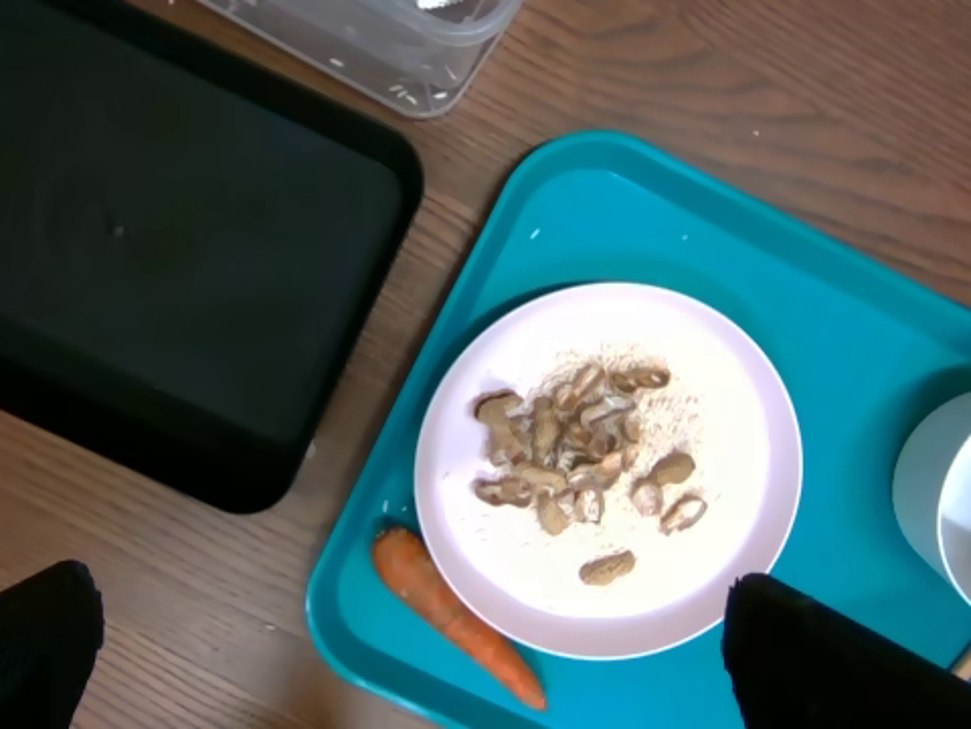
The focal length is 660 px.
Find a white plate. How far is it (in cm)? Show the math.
Pixel: (581, 316)
Opposite edges: (473, 609), (741, 330)
Span in pixels = √((741 − 473)² + (609 − 330)²) = 387 px
True span ≈ 18.5 cm
Depth = focal length × true span / span in pixels = 660 × 18.5 / 387 = 31.6 cm
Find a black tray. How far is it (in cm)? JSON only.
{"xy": [85, 219], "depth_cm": 32.2}
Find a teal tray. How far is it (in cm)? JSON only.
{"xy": [607, 213], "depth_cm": 31.9}
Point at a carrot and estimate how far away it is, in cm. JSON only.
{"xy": [401, 557], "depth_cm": 31.3}
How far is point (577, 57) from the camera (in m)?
0.31
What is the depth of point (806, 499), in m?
0.34
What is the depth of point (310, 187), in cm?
31.8
